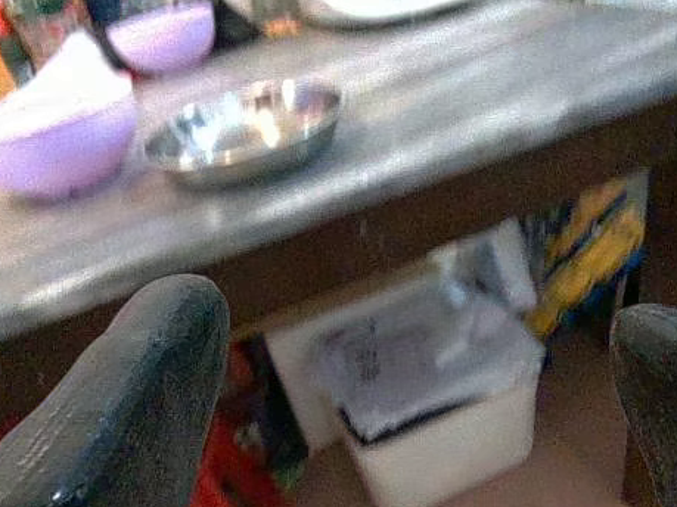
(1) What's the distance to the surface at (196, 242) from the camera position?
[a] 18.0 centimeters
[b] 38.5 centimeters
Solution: [b]
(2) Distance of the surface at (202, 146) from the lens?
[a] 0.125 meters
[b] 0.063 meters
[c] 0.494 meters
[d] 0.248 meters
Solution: [c]
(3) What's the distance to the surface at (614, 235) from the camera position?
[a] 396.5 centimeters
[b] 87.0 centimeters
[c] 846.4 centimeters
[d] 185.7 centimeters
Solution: [b]
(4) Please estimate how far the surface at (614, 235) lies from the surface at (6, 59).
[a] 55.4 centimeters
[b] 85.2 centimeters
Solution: [b]
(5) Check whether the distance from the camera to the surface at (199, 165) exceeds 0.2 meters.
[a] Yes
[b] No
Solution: [a]
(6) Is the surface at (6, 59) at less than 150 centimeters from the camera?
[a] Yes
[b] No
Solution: [a]
